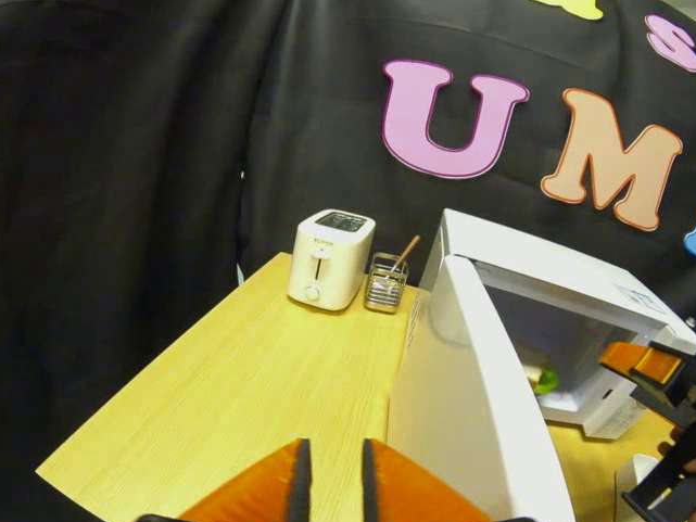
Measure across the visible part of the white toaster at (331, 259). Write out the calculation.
Actual size ≈ 13.3 cm
Edges: (293, 251), (364, 267)
Size in pixels = sqrt((364 - 293)^2 + (267 - 251)^2) = 73 px
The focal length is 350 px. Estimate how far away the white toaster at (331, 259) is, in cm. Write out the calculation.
Distance = focal length * actual size / size in pixels = 350 * 13.3 / 73 = 63.8 cm
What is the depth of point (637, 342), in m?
0.341
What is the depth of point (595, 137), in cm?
53.2
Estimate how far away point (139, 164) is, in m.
0.496
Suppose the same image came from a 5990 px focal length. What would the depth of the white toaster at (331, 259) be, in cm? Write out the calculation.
Distance = focal length * actual size / size in pixels = 5990 * 13.3 / 73 = 1091.3 cm
